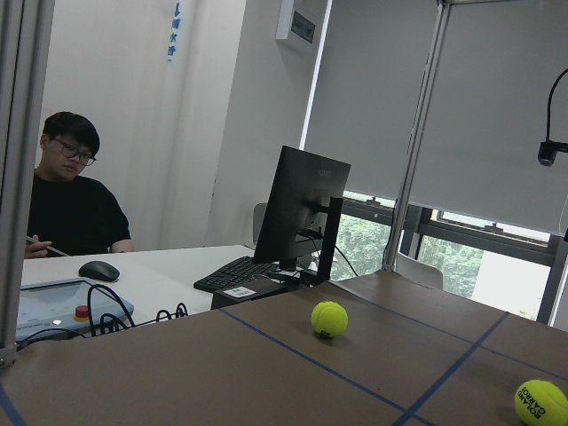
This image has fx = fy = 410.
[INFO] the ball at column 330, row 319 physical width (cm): 6.6
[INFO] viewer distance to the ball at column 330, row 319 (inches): 29.9
